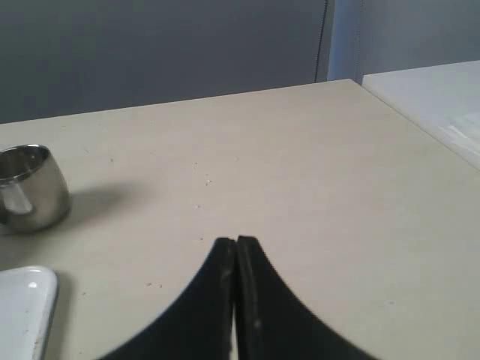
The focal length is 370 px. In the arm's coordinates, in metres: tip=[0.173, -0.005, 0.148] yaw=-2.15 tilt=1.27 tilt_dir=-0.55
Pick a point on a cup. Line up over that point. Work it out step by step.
Cup: pixel (29, 187)
Where the gripper would land: below the image
Offset right in the image ≈ -0.214 m
Offset up in the image ≈ 0.203 m
Image right, in the arm's axes = (cos(yaw), sin(yaw)) = (cos(-2.15), sin(-2.15)) = (-0.547, -0.837)
Image up, in the arm's axes = (-sin(yaw), cos(yaw)) = (0.837, -0.547)
Move = offset right × image right + offset up × image up = -0.214 × (-0.547, -0.837) + 0.203 × (0.837, -0.547) = (0.287, 0.068) m
Target = tip + move = (0.173, -0.005) + (0.287, 0.068) = (0.460, 0.063) m
Distance to move = √(0.287² + 0.068²) = 0.295 m
Lined up before moving (within 0.02 m)? 0.295 ≥ 0.02, so no
